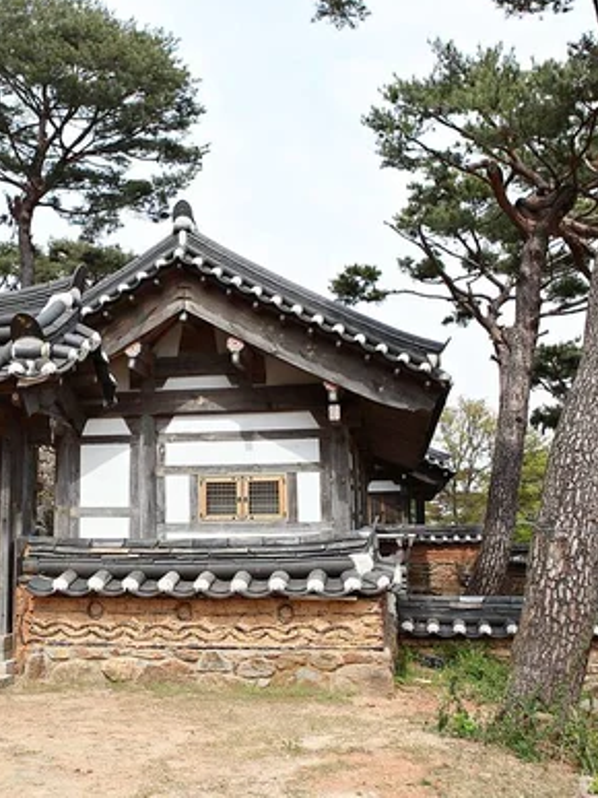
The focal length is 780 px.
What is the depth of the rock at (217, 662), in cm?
712.1
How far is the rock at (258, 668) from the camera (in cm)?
702.7
